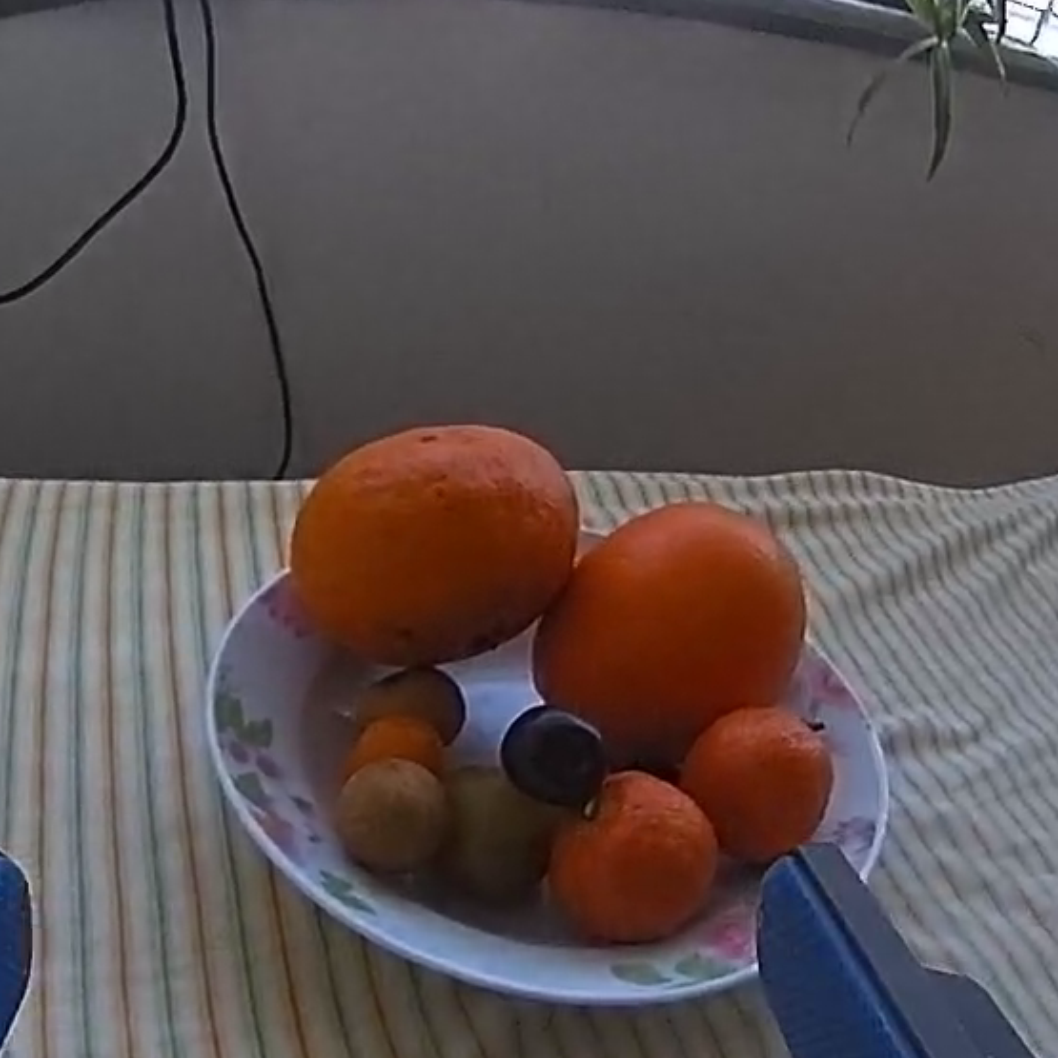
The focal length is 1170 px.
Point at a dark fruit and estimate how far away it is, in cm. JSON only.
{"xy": [496, 851], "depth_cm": 25.5}
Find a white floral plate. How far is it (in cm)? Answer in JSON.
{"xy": [275, 696], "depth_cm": 29.3}
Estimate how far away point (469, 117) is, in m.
0.544
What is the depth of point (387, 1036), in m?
0.238
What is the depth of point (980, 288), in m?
0.646
